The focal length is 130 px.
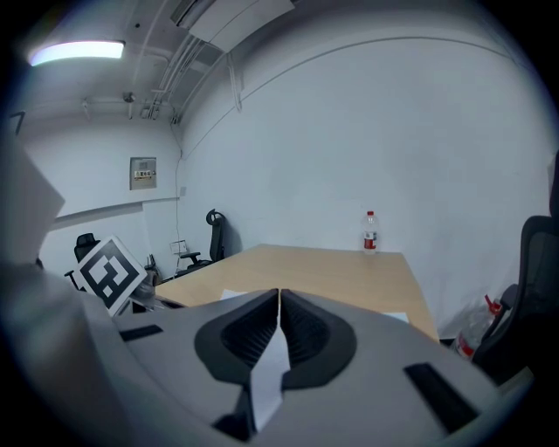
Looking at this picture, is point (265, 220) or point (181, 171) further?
point (181, 171)

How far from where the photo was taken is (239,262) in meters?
0.765

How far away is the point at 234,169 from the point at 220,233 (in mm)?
621

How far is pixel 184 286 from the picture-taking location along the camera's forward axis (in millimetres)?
502

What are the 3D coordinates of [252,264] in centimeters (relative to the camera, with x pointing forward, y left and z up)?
(72.7, 16.1, -23.2)

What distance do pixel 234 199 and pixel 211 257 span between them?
69.1 centimetres

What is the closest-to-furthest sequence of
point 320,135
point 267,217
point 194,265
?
point 320,135 < point 267,217 < point 194,265

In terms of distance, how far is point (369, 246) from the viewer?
609 millimetres

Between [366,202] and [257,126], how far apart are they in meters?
1.001

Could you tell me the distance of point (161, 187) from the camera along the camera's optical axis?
1.766 metres

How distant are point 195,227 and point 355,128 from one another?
228.4 cm

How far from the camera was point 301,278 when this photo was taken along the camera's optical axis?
0.526 meters

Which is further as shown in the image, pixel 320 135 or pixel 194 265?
pixel 194 265

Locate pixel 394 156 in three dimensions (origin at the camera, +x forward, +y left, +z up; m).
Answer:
(0.505, -0.577, 0.342)

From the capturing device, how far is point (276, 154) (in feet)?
2.906

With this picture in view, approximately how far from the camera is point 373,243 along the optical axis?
1.952 ft

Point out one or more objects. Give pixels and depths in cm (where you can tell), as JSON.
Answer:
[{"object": "paper", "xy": [269, 369]}, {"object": "bottle", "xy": [371, 231], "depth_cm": 59.7}]

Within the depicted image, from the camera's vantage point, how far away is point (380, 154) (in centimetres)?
54.3
